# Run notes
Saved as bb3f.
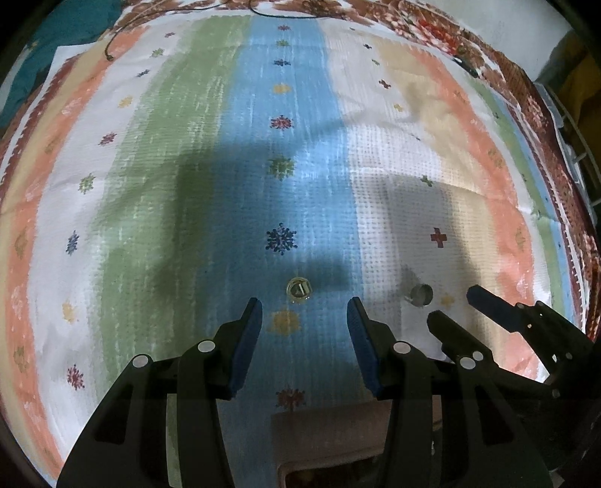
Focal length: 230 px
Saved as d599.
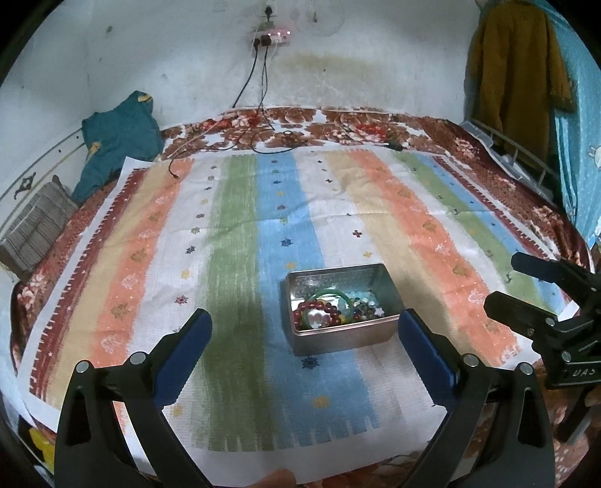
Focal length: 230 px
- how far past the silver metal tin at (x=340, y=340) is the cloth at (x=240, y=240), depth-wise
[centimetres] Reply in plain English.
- That's about 17.0 cm.
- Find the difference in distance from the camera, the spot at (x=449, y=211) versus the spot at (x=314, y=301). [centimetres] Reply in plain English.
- Around 20.8 cm, I think.
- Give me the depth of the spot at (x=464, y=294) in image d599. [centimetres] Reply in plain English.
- Maybe 35.3 cm.
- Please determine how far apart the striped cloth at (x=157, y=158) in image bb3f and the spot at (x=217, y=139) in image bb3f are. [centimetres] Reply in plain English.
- Somewhere around 5.7 cm.
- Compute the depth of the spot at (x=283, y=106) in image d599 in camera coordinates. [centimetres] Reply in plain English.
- Looks like 95.1 cm.
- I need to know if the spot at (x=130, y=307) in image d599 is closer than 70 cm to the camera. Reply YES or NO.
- YES
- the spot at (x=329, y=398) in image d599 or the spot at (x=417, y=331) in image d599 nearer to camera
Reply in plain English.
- The spot at (x=417, y=331) in image d599 is the nearer one.
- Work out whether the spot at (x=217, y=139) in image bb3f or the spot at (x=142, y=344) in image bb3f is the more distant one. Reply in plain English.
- The farther one is the spot at (x=217, y=139) in image bb3f.
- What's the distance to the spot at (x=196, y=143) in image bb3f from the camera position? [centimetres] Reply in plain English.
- Around 17.3 cm.
